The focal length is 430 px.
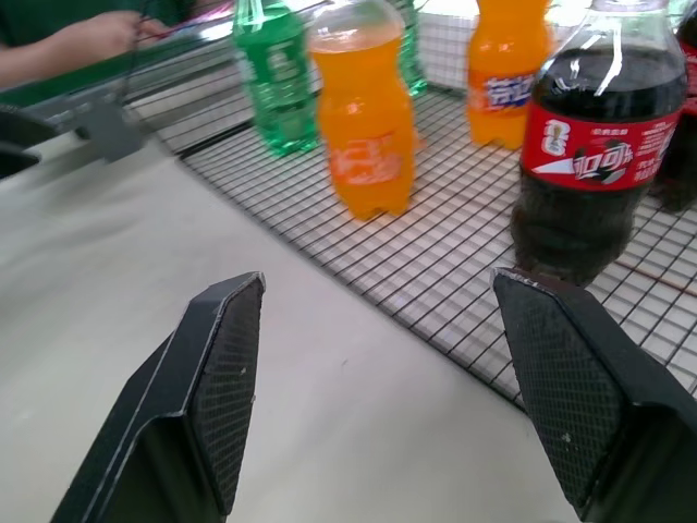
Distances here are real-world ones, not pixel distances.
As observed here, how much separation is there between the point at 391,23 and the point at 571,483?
0.247 meters

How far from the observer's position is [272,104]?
1.252 ft

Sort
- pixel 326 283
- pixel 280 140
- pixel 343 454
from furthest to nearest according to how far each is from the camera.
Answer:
pixel 280 140 → pixel 326 283 → pixel 343 454

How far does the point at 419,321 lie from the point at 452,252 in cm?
6.5

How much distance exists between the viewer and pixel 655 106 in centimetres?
18.4

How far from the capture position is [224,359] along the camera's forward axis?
0.240 ft

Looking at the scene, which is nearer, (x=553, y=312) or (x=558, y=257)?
(x=553, y=312)

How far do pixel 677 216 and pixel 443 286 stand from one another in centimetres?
15.7

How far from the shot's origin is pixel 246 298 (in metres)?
0.089

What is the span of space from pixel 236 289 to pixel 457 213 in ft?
0.825

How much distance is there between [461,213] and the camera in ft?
1.015

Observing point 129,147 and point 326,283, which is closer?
point 326,283

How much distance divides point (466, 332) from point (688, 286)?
0.403ft

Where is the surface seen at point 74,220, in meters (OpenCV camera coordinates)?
(-0.234, -0.036, 0.376)

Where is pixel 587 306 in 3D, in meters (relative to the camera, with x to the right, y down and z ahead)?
(0.042, 0.008, 0.073)

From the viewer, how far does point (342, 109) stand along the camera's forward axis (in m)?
0.271

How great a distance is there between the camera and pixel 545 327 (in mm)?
79

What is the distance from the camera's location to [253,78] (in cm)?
36.8

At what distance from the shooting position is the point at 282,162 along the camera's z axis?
405mm

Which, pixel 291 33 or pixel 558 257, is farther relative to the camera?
pixel 291 33

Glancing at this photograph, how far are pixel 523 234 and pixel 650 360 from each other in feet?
0.666

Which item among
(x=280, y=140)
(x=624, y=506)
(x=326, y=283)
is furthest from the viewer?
(x=280, y=140)

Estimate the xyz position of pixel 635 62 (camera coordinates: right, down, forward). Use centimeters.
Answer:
(12.3, -8.3, 17.9)
